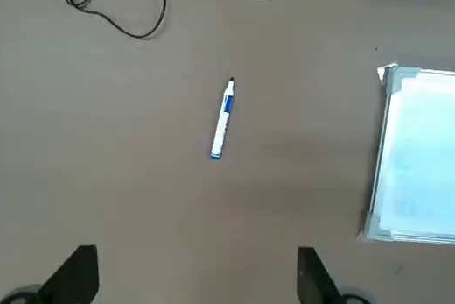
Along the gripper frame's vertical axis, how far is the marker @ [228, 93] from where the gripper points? 7.8 centimetres up.
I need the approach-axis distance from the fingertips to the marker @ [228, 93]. Approximately 40.7 centimetres.
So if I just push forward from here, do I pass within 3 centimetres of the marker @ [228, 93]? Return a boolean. False
